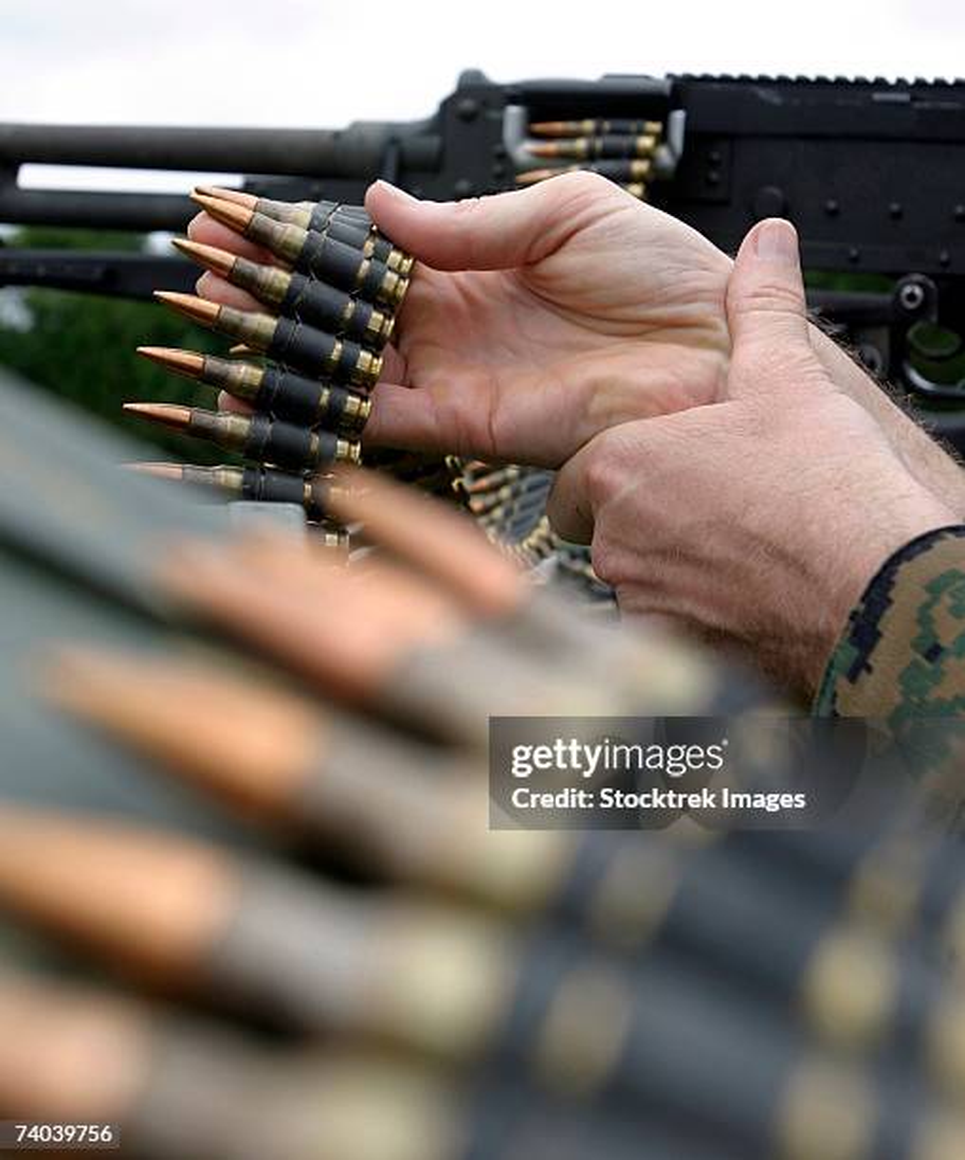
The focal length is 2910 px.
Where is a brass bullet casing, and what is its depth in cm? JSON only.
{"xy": [254, 436], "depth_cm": 83.2}
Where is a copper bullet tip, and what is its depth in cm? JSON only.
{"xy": [175, 361], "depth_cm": 86.4}
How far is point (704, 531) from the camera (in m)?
0.712
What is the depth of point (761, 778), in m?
0.422
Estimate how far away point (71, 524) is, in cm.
39.5
